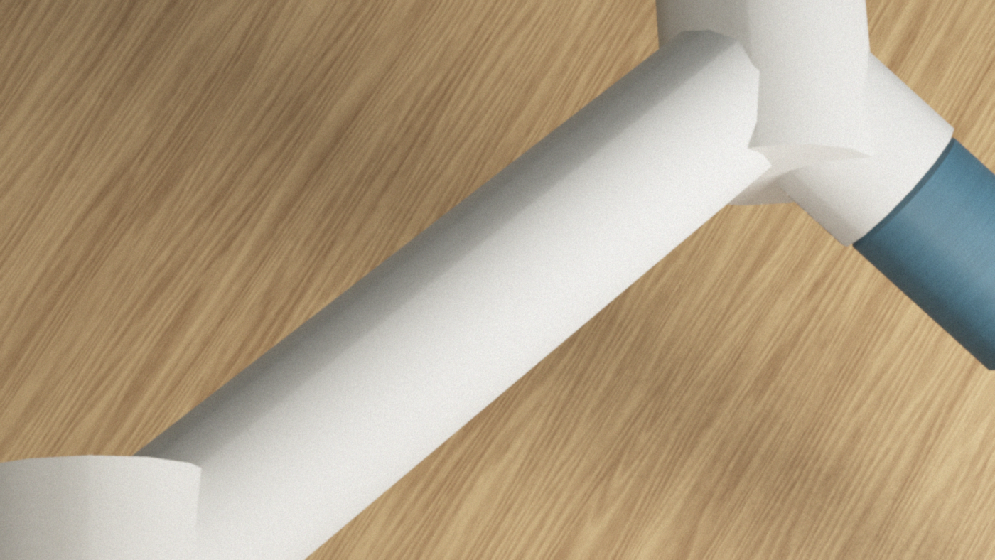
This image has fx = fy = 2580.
Kindly provide the distance between the surface at x=365, y=489 and the surface at x=985, y=437.

49.1 centimeters.

Kindly provide the distance between the surface at x=183, y=524 and the surface at x=113, y=478.

2.8 centimeters.

Kindly provide the distance between the surface at x=623, y=367 and the surface at x=373, y=506.

14.0 centimeters.

What is the range offset of the surface at x=985, y=437 behind the surface at x=937, y=290?

26.4 centimeters.

distance camera the surface at x=373, y=506

124.9 centimeters.

depth from camera for the surface at x=183, y=524

80.2 centimeters.

